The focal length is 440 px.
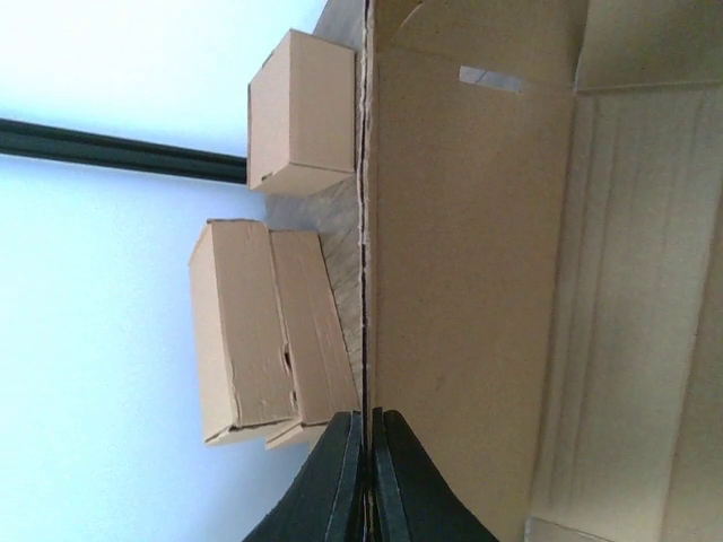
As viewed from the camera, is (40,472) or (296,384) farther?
(40,472)

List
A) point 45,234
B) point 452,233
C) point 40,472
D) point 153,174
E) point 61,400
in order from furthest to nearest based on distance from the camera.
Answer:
point 153,174 > point 45,234 > point 61,400 > point 40,472 > point 452,233

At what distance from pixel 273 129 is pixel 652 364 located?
325 mm

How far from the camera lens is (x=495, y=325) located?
0.154m

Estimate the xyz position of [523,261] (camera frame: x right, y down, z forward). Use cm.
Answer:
(5.7, -0.5, 15.9)

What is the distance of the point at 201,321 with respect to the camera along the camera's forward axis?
39.7 centimetres

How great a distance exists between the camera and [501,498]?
169 millimetres

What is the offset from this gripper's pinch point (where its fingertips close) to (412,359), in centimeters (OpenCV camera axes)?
(1.3, -0.9, 3.7)

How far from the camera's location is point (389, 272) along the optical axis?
4.80 inches

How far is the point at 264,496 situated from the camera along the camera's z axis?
47.4 cm

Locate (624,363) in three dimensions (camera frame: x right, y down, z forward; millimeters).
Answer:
(89, 31, 152)

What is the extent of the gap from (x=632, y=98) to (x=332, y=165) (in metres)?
0.249

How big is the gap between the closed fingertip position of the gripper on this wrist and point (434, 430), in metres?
0.054

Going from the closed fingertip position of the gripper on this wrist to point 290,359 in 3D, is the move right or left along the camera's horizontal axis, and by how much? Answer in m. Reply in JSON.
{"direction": "left", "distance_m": 0.062}

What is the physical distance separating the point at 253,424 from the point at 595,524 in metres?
0.237

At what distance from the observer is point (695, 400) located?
0.142m

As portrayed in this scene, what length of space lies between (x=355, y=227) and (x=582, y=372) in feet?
0.812

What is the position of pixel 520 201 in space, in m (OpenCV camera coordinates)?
(0.054, -0.026, 0.154)

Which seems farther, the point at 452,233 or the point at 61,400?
the point at 61,400

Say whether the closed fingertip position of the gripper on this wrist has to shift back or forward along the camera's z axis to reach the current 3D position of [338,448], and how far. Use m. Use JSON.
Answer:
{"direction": "back", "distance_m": 0.023}

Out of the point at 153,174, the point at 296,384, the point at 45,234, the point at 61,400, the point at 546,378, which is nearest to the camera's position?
the point at 546,378

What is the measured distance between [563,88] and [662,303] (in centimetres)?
8.3

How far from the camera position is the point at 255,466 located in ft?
1.588

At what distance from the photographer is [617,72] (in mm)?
150

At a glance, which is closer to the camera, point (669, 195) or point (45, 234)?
point (669, 195)

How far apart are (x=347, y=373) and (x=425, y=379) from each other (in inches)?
9.72

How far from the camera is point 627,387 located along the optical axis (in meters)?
0.151
